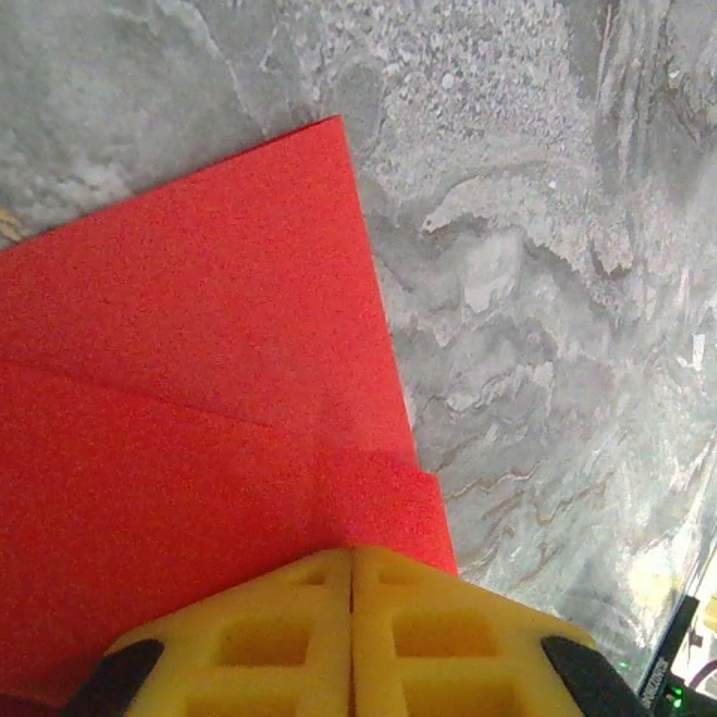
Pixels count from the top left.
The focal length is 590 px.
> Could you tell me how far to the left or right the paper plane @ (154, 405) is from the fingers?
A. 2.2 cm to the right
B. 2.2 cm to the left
B
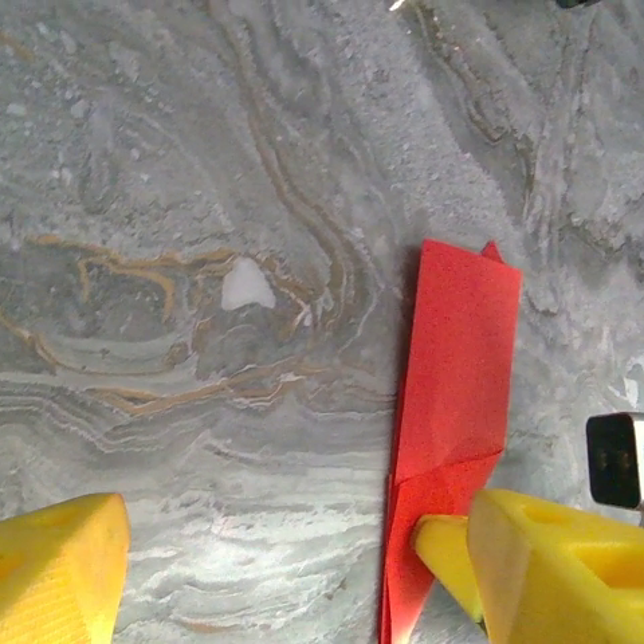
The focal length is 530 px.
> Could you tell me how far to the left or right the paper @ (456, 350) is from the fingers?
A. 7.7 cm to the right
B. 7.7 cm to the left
A
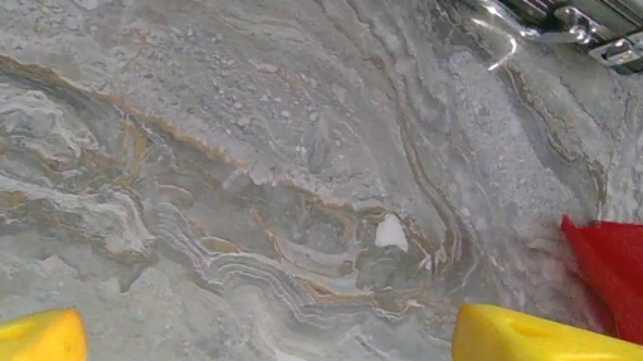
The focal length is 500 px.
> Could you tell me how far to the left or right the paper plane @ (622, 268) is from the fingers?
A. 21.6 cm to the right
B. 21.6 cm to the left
A
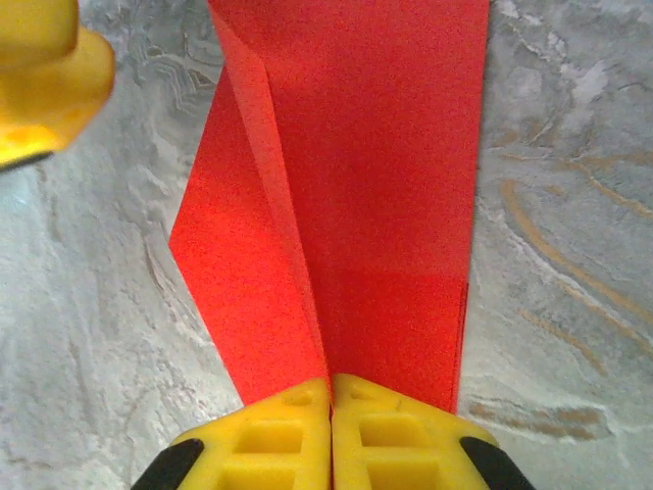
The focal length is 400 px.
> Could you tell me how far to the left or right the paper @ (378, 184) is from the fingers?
1.2 cm to the right
